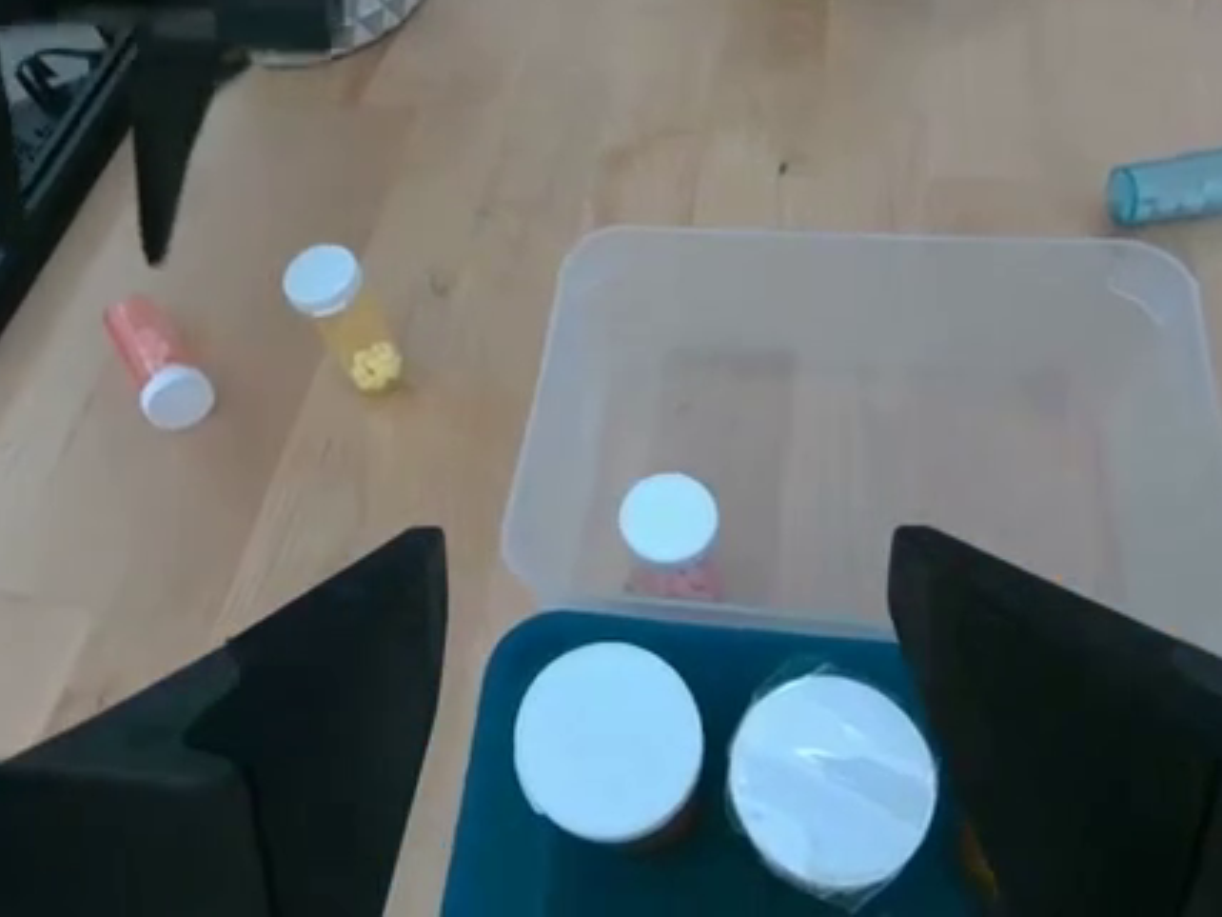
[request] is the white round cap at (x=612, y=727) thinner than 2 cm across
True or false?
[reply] False
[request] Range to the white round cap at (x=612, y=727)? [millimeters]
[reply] 216 mm
